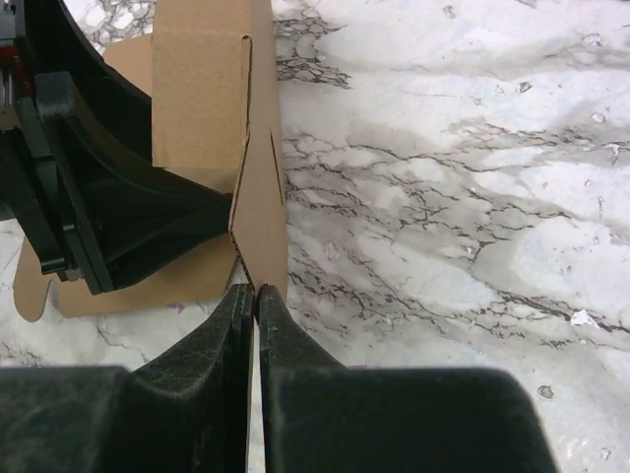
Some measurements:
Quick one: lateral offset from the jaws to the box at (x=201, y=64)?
Left by 1.9 centimeters.
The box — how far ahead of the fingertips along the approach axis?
5.9 centimeters.
